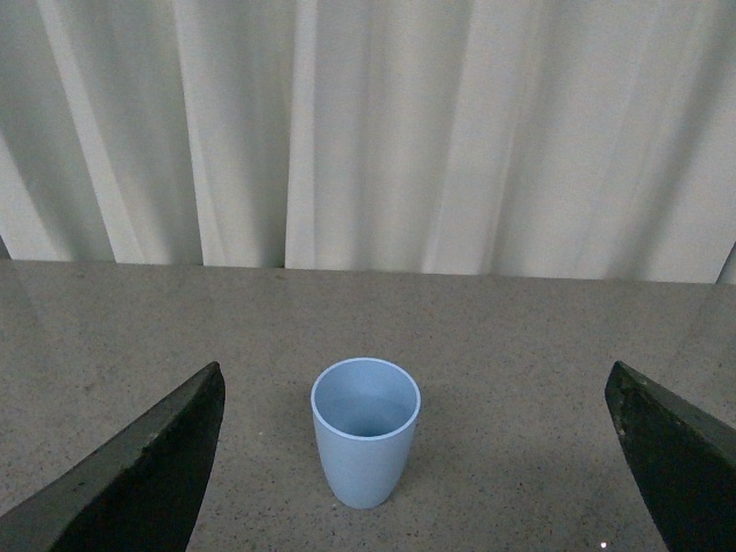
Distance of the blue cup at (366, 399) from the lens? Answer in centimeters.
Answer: 37.4 centimeters
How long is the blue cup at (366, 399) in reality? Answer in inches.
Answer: 4.4 inches
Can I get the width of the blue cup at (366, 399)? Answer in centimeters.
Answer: 6.5 centimeters
